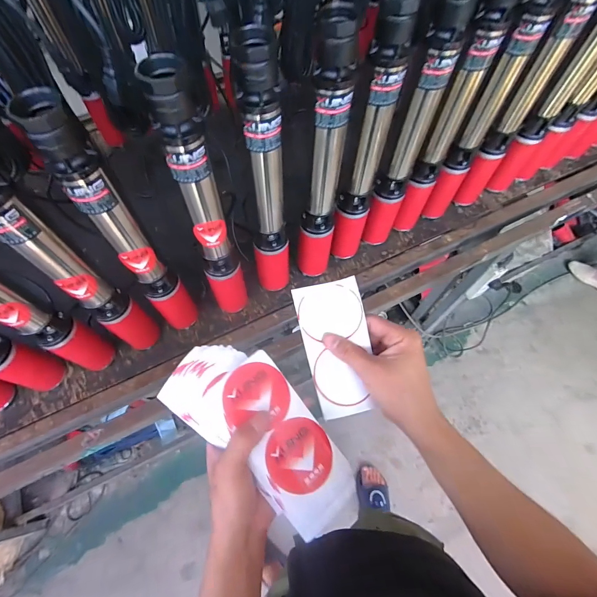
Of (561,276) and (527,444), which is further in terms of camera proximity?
(561,276)

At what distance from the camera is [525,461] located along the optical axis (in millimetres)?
1473

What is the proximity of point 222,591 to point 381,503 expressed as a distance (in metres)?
1.177

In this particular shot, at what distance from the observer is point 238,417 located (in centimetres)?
30.0

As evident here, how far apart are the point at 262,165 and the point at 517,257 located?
1.750 metres

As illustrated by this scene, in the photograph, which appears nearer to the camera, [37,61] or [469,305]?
[37,61]

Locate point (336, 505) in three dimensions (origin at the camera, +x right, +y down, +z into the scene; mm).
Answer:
(35, 198, 302)

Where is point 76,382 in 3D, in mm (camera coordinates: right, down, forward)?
(-509, 192, 696)

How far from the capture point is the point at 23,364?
62.5 centimetres

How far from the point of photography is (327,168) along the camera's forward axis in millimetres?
588

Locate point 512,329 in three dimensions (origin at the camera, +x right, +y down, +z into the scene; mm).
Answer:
(1089, 163, 1723)

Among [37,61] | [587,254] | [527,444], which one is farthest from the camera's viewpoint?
[587,254]

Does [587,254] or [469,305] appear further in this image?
[587,254]

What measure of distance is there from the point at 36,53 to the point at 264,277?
0.531 meters

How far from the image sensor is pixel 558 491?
4.665ft

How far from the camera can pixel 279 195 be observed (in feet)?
1.896

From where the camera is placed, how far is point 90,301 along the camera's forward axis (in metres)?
0.549

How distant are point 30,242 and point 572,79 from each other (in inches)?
43.33

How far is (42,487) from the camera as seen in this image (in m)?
1.230

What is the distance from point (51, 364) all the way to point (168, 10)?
717mm

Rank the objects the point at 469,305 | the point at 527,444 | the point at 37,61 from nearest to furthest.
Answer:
1. the point at 37,61
2. the point at 527,444
3. the point at 469,305

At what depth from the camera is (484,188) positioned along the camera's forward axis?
985 mm

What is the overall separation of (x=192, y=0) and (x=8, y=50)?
0.844 ft
